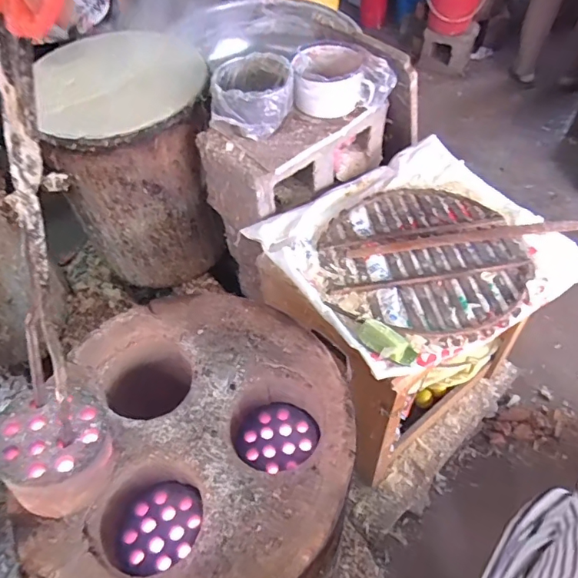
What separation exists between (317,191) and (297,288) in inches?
11.01

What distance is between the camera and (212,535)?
483 millimetres

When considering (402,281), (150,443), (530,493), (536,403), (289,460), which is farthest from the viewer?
(536,403)

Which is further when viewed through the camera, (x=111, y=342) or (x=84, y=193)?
(x=84, y=193)

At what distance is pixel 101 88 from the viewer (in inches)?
37.95

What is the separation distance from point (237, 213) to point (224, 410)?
0.555 metres

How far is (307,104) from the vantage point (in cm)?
96.1

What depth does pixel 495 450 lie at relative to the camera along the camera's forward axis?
51.85 inches

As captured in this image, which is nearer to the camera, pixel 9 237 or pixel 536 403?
pixel 9 237

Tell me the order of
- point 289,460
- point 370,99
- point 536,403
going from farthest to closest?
point 536,403 → point 370,99 → point 289,460

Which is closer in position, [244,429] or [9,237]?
[244,429]

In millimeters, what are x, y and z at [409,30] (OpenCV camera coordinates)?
(580, -1247, 2365)

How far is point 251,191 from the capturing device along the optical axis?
0.942m

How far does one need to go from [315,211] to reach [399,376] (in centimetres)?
39.9

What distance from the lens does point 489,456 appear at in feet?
4.306

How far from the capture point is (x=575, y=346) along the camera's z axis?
4.907ft

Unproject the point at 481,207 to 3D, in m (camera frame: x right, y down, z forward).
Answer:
(0.379, -0.160, 0.966)

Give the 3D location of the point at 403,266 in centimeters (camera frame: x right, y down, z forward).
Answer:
(21.0, -4.1, 89.6)

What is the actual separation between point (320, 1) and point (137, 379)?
134.0 cm

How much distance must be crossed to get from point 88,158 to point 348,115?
0.517 metres

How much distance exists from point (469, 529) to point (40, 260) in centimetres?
125.4

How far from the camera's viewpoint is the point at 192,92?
3.176 ft

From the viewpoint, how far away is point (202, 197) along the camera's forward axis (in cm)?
113.9
